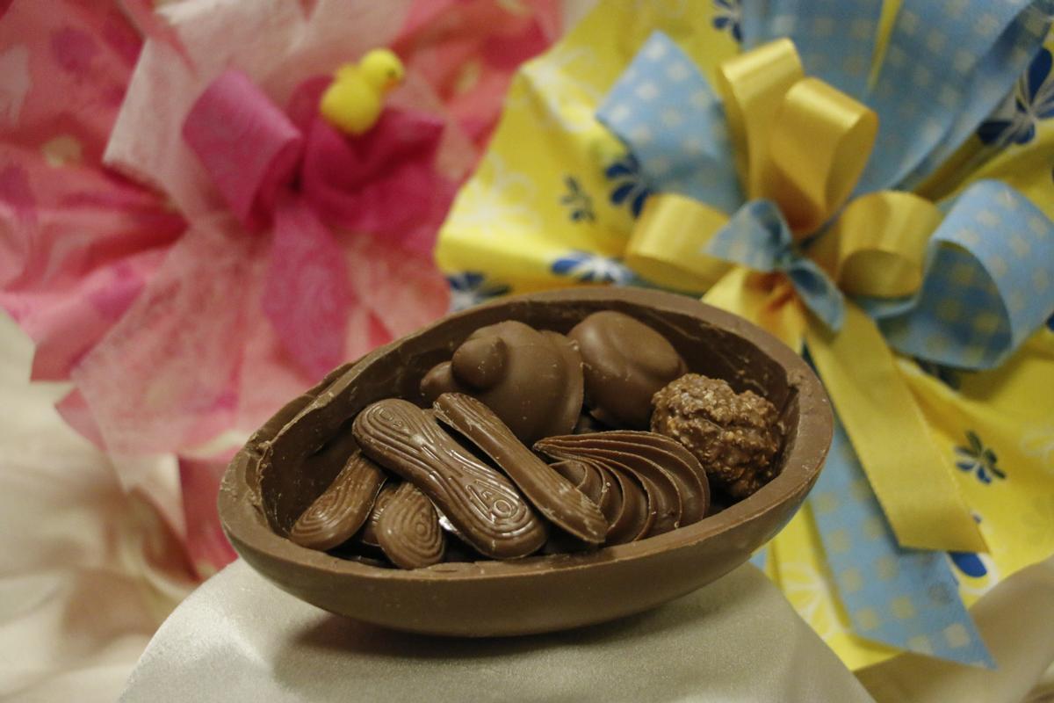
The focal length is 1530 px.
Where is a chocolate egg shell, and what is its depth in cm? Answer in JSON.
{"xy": [526, 579], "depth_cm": 36.9}
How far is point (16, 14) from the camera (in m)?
0.52
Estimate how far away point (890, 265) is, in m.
0.50
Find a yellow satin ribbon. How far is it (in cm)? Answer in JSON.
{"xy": [857, 254], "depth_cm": 50.3}
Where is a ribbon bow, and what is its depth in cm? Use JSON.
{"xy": [313, 199], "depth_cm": 57.5}
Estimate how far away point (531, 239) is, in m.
0.56
